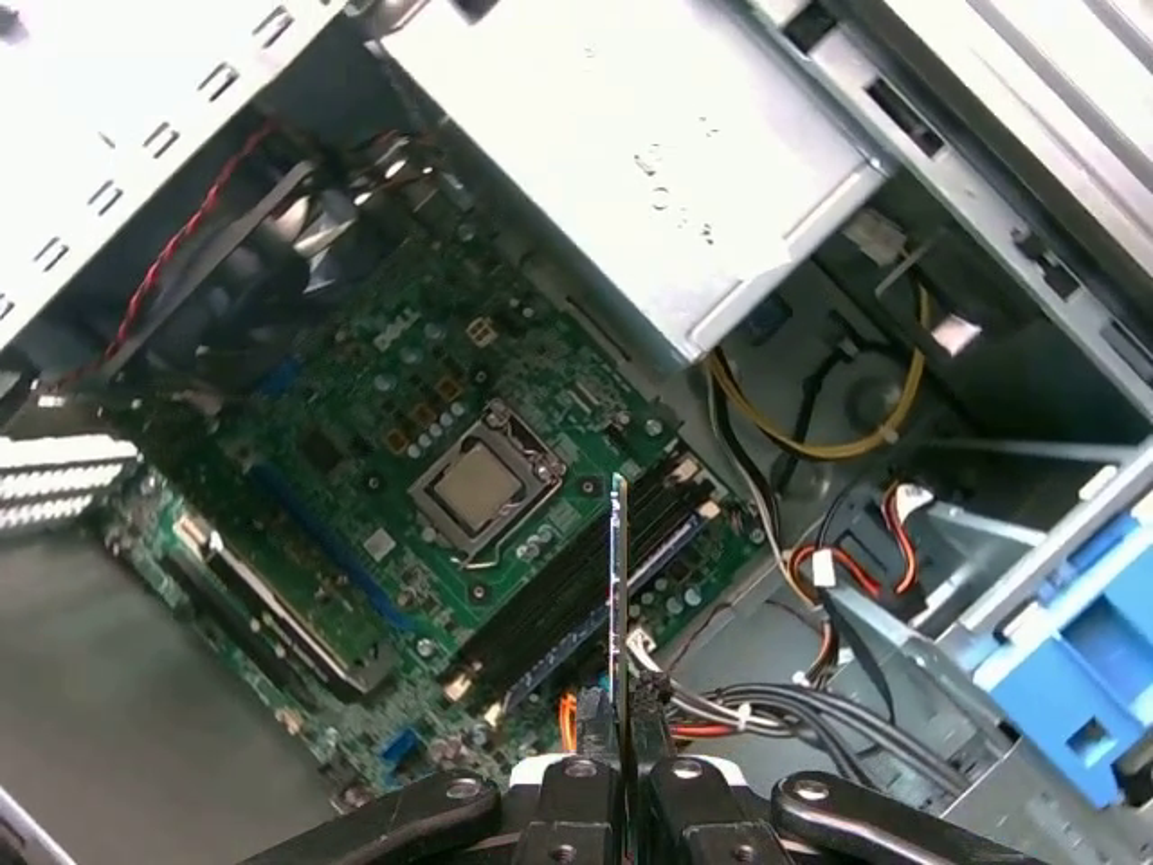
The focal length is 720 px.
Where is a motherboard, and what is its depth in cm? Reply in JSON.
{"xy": [379, 530], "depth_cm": 35.4}
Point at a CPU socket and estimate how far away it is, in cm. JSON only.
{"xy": [498, 469], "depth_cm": 34.4}
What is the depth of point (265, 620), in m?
0.286
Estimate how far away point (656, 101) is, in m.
0.203
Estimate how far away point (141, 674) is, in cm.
31.7
